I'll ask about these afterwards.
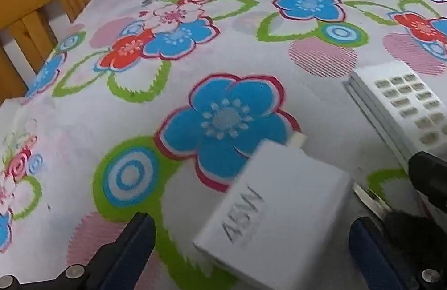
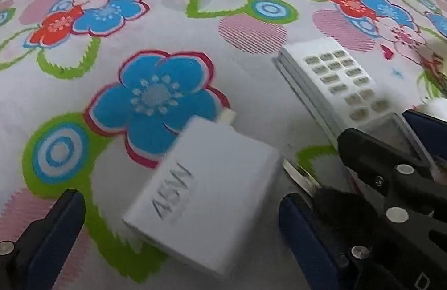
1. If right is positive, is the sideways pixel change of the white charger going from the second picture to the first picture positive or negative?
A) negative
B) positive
B
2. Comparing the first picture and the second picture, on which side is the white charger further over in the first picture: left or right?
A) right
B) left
A
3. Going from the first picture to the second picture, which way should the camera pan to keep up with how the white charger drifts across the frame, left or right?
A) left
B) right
A
